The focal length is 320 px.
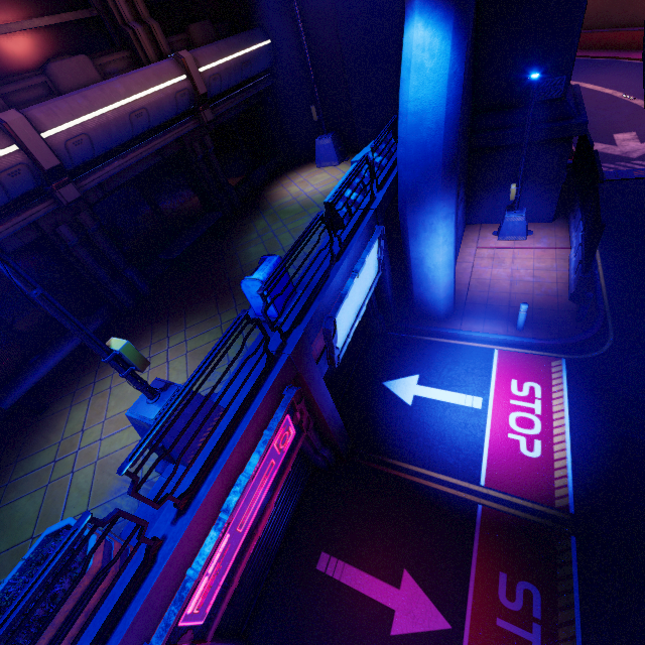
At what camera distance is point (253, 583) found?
7250 millimetres

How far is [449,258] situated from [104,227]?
32.7ft

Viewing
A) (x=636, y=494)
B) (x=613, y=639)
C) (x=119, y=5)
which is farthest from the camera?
(x=119, y=5)

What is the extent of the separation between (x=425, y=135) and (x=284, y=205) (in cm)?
530

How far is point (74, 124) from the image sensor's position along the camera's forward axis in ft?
22.8

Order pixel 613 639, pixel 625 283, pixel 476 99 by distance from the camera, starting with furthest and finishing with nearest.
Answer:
1. pixel 476 99
2. pixel 625 283
3. pixel 613 639

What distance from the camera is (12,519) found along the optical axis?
534 centimetres

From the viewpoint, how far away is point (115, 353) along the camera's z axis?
4289mm

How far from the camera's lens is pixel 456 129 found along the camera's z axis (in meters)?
7.98

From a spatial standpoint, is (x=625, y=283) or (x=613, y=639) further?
(x=625, y=283)

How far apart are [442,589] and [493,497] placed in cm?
227

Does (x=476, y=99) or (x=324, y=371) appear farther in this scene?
(x=476, y=99)

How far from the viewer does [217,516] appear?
464 centimetres

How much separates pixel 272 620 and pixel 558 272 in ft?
44.5

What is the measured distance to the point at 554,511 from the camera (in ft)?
23.4

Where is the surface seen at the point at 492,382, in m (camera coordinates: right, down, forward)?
(5.06, 1.79, 9.62)

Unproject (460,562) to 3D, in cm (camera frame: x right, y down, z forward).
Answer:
(296, 517, 694)

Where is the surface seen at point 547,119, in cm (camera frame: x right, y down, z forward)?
(799, -721, 1145)

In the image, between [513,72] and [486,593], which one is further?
[513,72]

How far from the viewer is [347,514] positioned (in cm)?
816

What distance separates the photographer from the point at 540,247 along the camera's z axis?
12859 mm

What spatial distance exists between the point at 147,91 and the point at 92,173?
8.71 feet

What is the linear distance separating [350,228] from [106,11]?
8.28 metres
